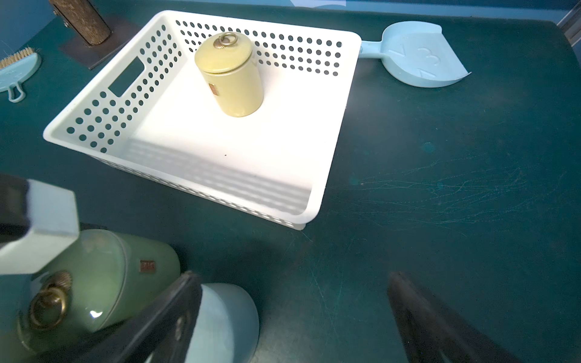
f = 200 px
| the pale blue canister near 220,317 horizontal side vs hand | left |
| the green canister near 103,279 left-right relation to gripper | left |
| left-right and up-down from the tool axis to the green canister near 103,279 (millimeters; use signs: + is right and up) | -149, -54 |
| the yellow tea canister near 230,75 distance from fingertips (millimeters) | 259 |
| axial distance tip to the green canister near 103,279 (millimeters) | 45 |
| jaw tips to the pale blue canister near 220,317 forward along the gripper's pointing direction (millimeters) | 27 |
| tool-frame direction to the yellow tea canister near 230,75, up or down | up |
